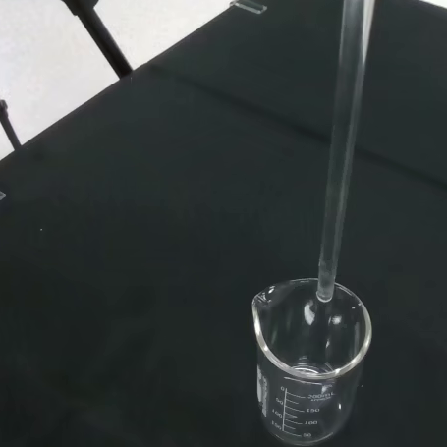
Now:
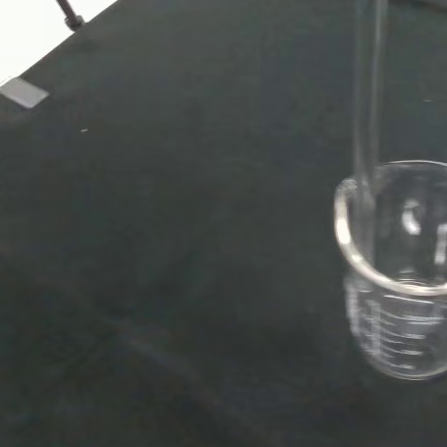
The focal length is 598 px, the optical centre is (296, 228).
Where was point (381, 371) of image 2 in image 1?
[282, 439]
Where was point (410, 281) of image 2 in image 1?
[305, 366]
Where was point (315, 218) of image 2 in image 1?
[231, 312]
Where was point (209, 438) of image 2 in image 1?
out of view
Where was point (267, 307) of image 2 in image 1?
[190, 386]
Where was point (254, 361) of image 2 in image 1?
[179, 432]
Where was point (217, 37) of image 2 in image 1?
[149, 152]
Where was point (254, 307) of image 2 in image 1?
[179, 387]
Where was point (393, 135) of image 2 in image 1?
[295, 244]
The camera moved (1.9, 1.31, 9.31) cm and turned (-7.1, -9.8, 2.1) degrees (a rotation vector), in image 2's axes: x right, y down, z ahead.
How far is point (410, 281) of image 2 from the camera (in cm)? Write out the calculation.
Same point in image 1: (305, 366)
Lens distortion: small
With the camera's turn undone = (305, 366) rotated by (7.1, 9.8, -2.1) degrees = (411, 289)
Disparity in y = 289 − 281 = 8 px, too small to triangulate
Estimated depth ≈ 32.0 cm
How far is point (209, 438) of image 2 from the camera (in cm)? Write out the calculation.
Same point in image 1: out of view, so can't triangulate
Estimated depth ≈ 30.1 cm
